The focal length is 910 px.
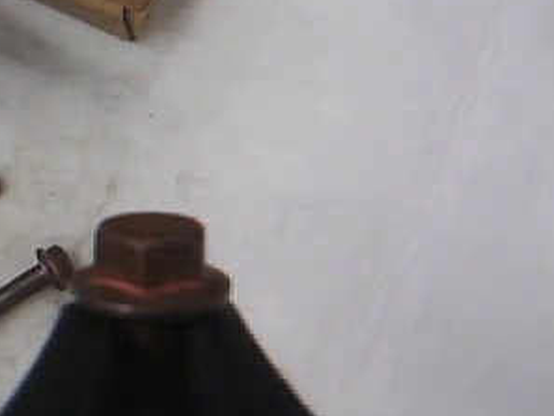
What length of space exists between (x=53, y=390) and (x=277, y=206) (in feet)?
1.03

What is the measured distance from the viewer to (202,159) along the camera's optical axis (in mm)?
404

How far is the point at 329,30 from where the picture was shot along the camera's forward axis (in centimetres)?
41.7

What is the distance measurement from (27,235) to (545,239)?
222 millimetres

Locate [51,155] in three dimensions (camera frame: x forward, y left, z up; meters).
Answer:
(0.398, 0.100, 0.023)

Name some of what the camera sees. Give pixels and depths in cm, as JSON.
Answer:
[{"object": "bolt", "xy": [150, 263], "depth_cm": 10.8}]

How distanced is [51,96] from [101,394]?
0.33 meters

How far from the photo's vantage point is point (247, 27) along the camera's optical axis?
0.41m

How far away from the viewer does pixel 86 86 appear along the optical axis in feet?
1.32

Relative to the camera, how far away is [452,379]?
0.40m

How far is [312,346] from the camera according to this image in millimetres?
397

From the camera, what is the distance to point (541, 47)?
424 mm

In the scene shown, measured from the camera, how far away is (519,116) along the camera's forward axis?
0.42 m

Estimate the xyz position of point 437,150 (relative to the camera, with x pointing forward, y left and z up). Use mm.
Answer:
(414, -69, 26)

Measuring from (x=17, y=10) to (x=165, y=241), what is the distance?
0.33 meters
